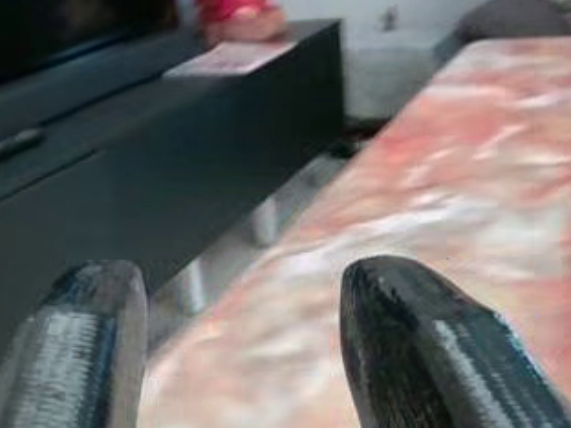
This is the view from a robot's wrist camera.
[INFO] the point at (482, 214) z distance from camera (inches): 15.9
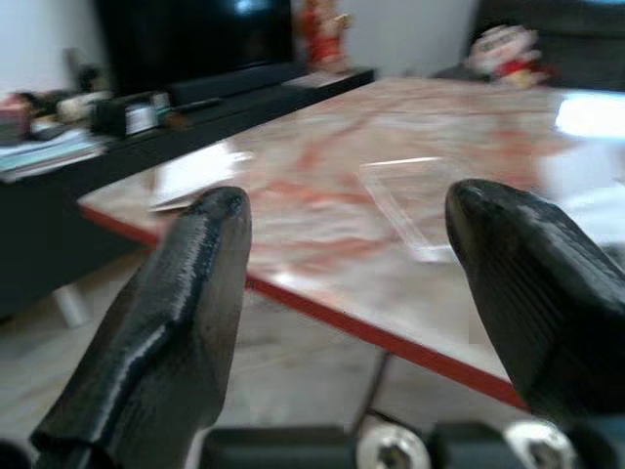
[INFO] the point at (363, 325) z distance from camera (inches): 9.4
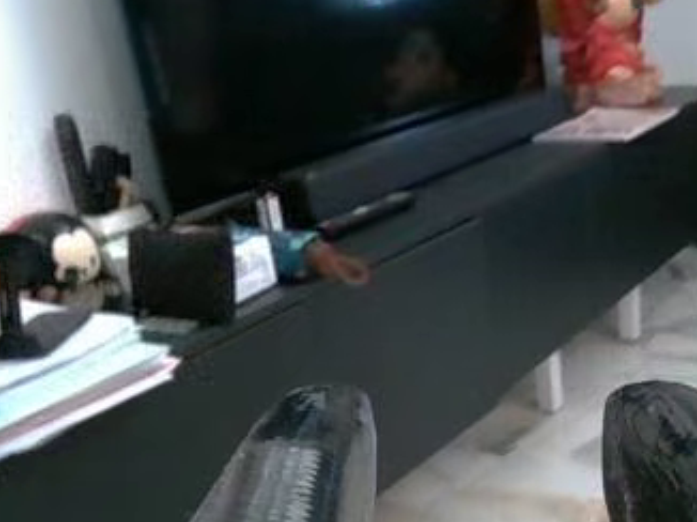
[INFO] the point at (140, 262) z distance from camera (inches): 38.9
